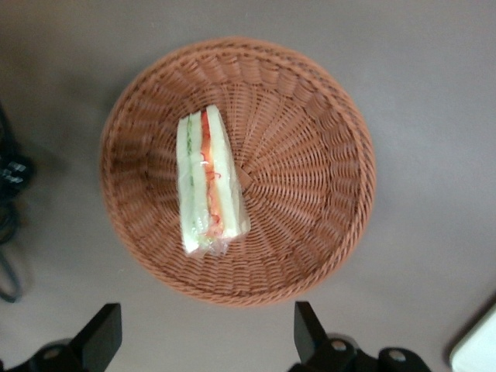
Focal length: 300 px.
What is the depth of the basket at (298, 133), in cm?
31.8
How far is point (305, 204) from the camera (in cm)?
35.9
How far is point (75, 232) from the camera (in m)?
0.403
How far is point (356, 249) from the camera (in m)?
0.383
